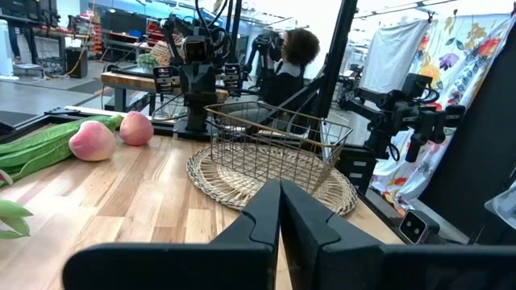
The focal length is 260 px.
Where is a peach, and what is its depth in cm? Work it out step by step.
Location: (92, 143)
Edge pixels: (82, 158), (106, 126)
Size in the image = sqrt((106 - 82)^2 + (158 - 126)^2) = 40 px
True size: about 7.5 cm
Distance = focal length * true size / size in the image = 260 * 7.5 / 40 = 48.8 cm
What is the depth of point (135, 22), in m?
4.817
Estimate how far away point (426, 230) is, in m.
0.476
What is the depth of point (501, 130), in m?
1.786
